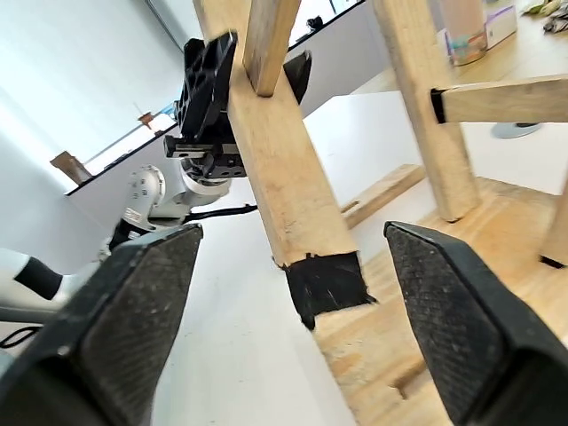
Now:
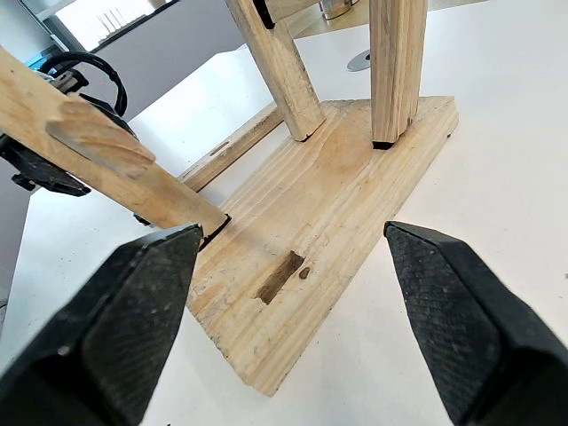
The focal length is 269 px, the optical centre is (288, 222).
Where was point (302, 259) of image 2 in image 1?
hidden
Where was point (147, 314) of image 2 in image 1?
on the gripper
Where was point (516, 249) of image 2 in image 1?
out of view
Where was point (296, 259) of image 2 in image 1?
hidden
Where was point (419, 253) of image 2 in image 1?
on the gripper
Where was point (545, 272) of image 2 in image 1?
out of view
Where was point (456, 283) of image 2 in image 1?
on the gripper
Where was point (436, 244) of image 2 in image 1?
on the gripper
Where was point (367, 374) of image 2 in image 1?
out of view
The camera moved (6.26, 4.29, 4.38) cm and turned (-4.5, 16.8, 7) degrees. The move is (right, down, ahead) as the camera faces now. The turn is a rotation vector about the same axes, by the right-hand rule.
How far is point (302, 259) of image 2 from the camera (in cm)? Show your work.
Match in image 1: hidden, so can't triangulate
Depth ≈ 16.6 cm
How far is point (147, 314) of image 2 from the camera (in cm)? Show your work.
Match in image 1: it moves with the camera, so can't triangulate
Depth ≈ 6.5 cm
